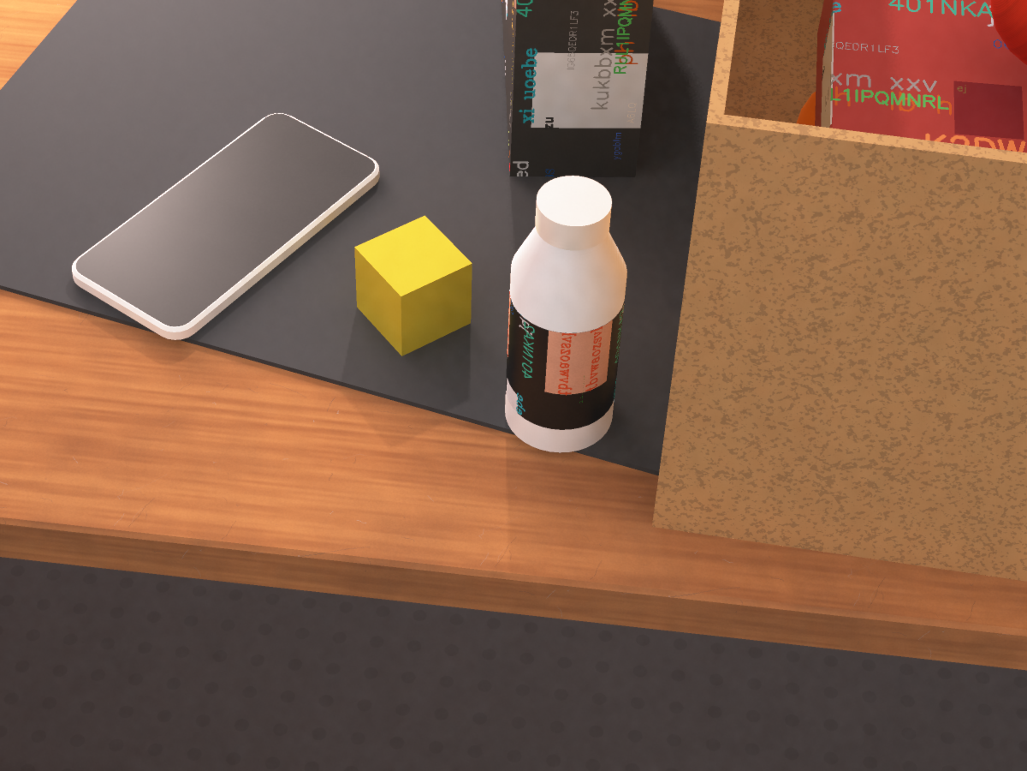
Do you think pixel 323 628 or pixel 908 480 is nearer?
pixel 908 480

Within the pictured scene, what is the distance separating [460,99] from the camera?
1002 mm

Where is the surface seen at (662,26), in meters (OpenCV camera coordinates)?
(0.082, -0.196, 1.051)

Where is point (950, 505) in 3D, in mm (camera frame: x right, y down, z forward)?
(176, 48, 776)

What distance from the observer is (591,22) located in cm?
89.4

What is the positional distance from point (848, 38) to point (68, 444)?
0.39 meters

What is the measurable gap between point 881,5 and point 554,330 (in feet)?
0.72

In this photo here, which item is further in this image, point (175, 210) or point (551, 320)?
point (175, 210)

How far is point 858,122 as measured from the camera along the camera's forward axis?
32.42 inches

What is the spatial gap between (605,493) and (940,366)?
17.0 centimetres

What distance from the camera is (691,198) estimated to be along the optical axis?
0.96 meters

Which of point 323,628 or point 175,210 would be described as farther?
point 323,628

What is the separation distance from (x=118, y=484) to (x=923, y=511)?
33.8cm

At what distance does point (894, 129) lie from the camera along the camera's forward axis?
821mm

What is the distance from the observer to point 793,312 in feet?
2.34

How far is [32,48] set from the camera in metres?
1.02

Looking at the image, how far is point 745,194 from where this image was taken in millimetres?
676
